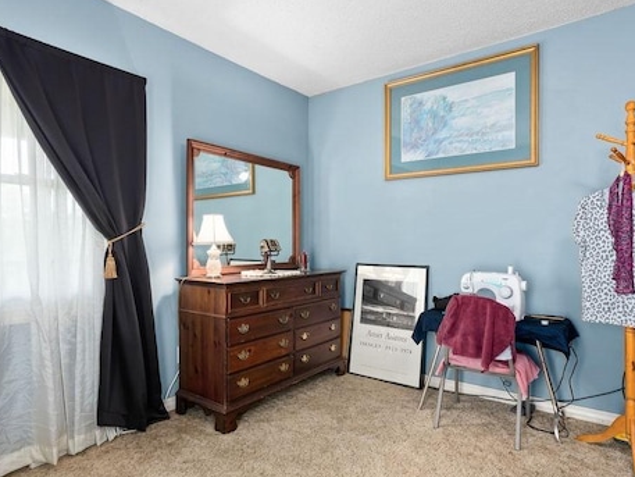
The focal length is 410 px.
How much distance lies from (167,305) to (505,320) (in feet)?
7.07

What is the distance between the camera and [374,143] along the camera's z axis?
376 centimetres

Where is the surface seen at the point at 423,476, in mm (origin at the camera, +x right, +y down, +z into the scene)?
(523, 1192, 2051)

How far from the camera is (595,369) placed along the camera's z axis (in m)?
2.81

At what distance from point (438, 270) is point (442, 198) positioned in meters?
0.59

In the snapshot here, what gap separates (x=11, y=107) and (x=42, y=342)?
123cm

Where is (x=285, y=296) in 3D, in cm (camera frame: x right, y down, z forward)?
(-24, 43, 295)

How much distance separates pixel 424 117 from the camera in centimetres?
348

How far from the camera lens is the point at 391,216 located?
3663 millimetres

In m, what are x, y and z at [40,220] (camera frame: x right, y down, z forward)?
(-1.50, -0.10, 2.11)

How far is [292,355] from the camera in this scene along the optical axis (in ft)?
9.86

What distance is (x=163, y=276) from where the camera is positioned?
9.07ft

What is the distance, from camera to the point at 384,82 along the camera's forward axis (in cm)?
370

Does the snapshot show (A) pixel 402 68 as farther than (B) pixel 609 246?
Yes

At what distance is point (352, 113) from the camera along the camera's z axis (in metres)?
3.90

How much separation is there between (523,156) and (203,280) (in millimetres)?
2436

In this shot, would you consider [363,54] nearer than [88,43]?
No

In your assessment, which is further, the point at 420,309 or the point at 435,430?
the point at 420,309

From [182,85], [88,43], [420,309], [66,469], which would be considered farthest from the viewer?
[420,309]

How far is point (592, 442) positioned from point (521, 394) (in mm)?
563

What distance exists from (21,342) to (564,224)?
3424mm

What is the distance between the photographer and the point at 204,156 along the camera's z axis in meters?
3.03

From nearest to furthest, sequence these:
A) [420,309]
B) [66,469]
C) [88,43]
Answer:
[66,469] < [88,43] < [420,309]
